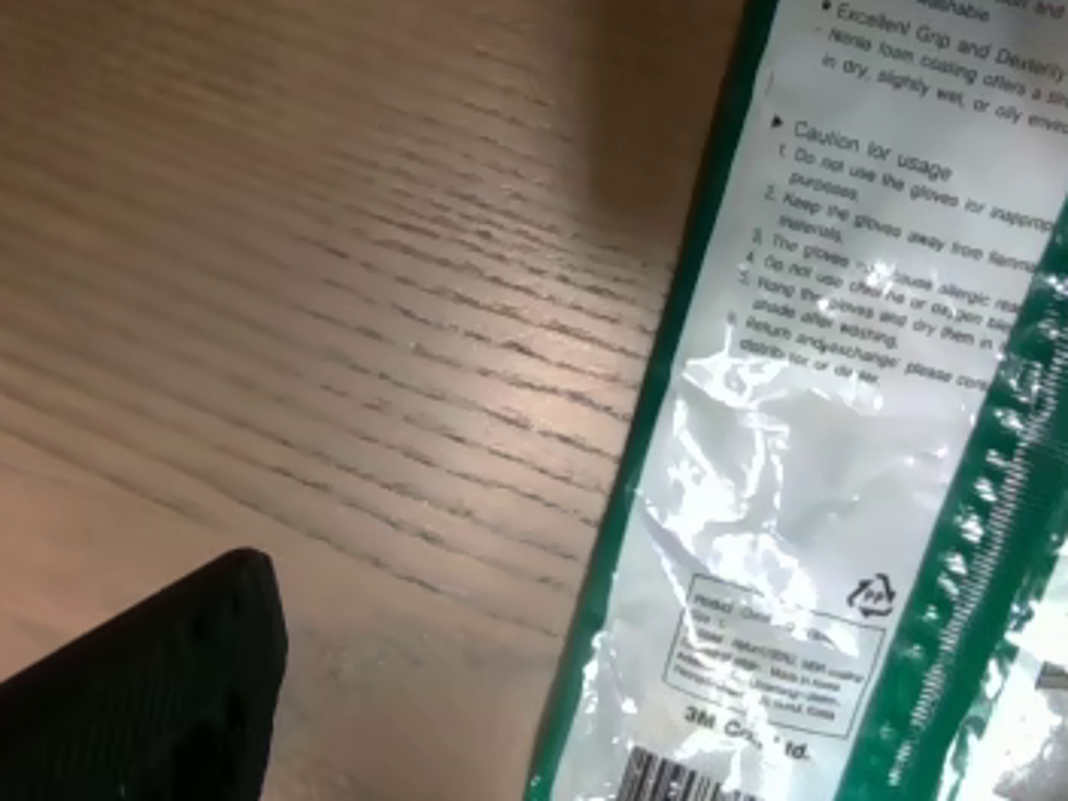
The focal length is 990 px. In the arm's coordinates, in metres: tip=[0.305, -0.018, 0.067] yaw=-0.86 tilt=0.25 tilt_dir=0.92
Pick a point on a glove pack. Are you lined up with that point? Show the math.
Glove pack: pixel (1066, 323)
Spot straight below the gripper: (696, 381)
Gap right in the image ≈ 0.057 m
Gap up in the image ≈ 0.013 m
Image right, in the arm's axes = (cos(yaw), sin(yaw)) = (cos(-0.86), sin(-0.86)) = (0.652, -0.758)
Image up, in the arm's axes = (-sin(yaw), cos(yaw)) = (0.758, 0.652)
Move = gap right × image right + gap up × image up = 0.057 × (0.652, -0.758) + 0.013 × (0.758, 0.652) = (0.047, -0.035) m
New position = tip + move = (0.305, -0.018) + (0.047, -0.035) = (0.352, -0.053) m
Distance to move = √(0.047² + (-0.035)²) = 0.059 m
Lined up (within 0.02 m)? 0.059 ≥ 0.02, so no
